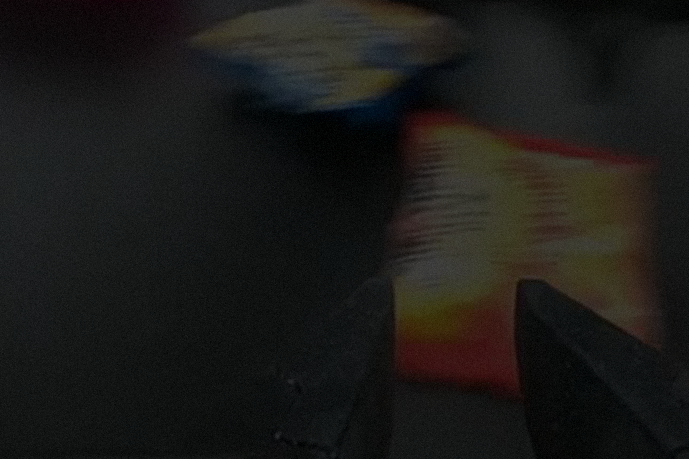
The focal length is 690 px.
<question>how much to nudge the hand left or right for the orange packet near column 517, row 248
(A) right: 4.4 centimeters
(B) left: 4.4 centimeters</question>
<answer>(A)</answer>
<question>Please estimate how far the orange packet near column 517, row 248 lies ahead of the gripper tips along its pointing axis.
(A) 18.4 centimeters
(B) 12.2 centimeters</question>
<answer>(A)</answer>
